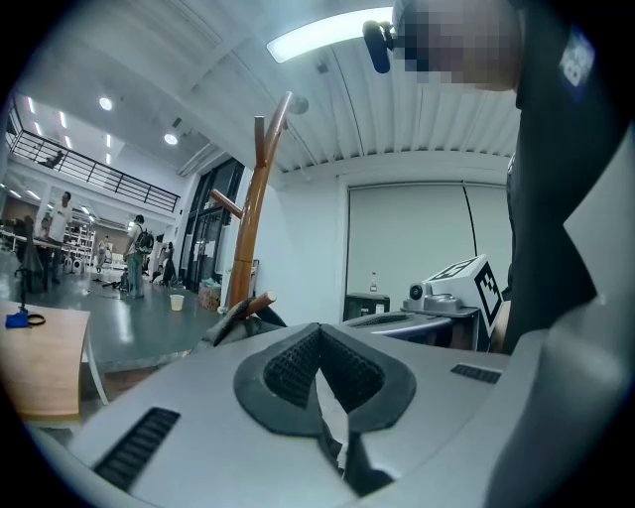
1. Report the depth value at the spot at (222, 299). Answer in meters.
~2.381 meters
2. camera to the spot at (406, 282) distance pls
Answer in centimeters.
~175.3 centimeters
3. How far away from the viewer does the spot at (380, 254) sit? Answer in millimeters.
~1917 millimeters
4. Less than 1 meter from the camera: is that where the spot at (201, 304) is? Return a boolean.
False
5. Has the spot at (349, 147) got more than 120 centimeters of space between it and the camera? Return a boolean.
True
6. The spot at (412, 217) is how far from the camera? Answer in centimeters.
~183.0 centimeters
